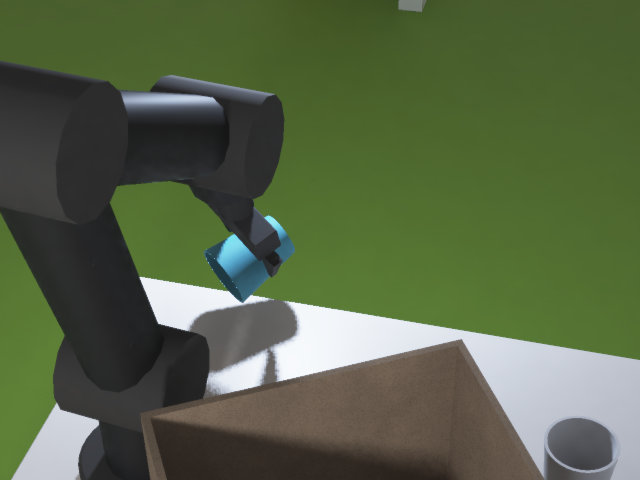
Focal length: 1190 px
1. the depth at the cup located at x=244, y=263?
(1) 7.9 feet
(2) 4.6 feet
2
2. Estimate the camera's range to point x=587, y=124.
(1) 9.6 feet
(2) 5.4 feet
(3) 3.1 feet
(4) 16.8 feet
1
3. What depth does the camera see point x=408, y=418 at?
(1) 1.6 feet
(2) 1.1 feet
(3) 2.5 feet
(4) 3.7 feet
4
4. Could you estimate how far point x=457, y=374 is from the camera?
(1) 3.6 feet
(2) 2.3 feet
1
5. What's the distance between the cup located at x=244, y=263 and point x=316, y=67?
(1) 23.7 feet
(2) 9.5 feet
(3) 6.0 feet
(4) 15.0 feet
3
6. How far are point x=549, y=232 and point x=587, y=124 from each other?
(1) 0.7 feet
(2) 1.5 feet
2
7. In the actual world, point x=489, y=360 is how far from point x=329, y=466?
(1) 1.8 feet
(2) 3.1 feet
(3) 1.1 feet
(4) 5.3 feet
3
